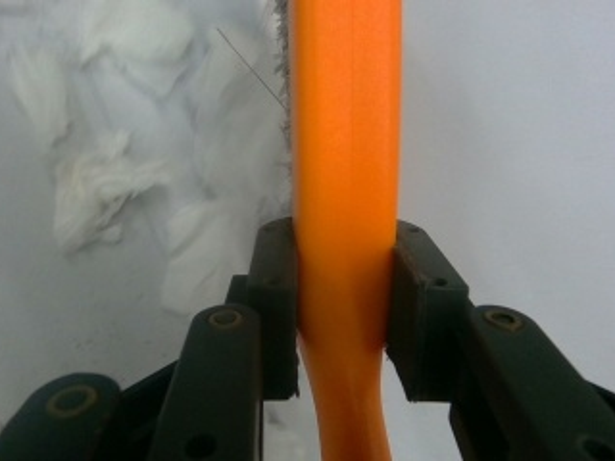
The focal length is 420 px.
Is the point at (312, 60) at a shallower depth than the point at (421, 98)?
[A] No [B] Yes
B
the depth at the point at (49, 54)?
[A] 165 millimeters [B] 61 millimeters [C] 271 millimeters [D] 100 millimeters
A
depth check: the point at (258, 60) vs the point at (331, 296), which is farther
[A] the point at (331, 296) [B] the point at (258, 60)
B
